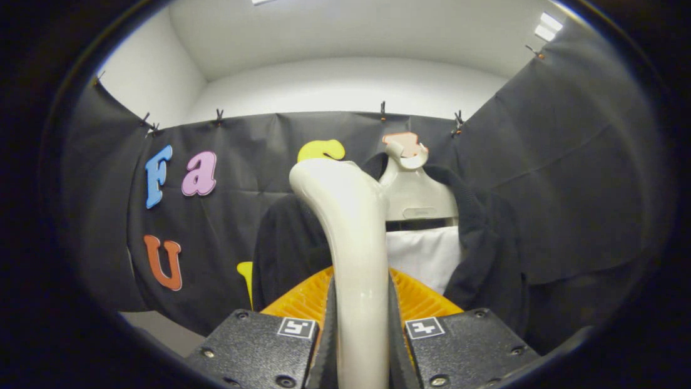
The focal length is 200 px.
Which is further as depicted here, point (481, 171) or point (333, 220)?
point (481, 171)

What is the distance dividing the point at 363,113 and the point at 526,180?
2.364ft

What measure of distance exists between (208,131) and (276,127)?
15.64 inches

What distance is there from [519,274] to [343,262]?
27.7 cm

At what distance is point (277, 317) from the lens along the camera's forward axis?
6.7cm

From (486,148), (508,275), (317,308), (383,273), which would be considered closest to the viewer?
(317,308)

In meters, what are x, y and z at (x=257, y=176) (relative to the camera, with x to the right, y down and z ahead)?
(-0.347, -0.075, 0.737)

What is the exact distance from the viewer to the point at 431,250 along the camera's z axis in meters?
0.214

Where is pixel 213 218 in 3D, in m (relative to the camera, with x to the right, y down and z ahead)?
(-0.538, 0.118, 0.684)

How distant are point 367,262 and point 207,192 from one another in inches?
33.60

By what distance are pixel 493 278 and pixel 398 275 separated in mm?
188

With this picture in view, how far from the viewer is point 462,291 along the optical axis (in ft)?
0.588

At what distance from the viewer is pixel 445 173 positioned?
26.7 centimetres

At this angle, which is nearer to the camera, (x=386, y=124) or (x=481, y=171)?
(x=481, y=171)

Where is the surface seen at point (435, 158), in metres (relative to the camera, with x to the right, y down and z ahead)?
(0.384, -0.175, 0.796)

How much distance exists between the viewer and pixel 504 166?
490 millimetres

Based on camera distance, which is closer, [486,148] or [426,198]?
[426,198]

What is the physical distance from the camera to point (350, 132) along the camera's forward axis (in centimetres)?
80.7

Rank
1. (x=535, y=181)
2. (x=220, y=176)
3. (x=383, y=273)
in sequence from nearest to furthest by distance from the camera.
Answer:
(x=383, y=273) → (x=535, y=181) → (x=220, y=176)

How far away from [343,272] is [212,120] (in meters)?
1.086

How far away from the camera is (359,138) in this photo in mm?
804

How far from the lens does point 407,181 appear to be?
10.35 inches

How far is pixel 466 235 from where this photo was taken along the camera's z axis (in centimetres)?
21.4
